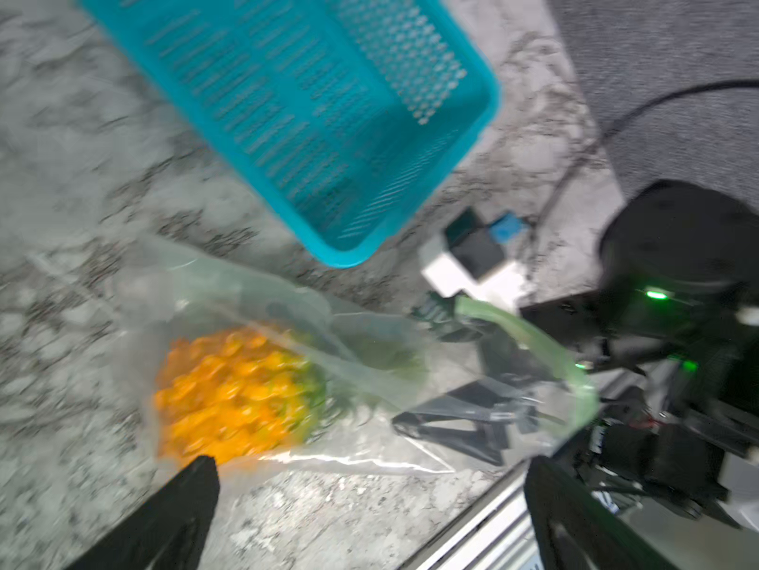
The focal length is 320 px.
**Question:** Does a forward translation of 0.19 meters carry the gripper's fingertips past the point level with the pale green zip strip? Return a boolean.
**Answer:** true

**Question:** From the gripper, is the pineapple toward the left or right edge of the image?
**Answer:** left

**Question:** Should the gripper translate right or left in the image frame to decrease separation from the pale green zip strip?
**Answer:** right

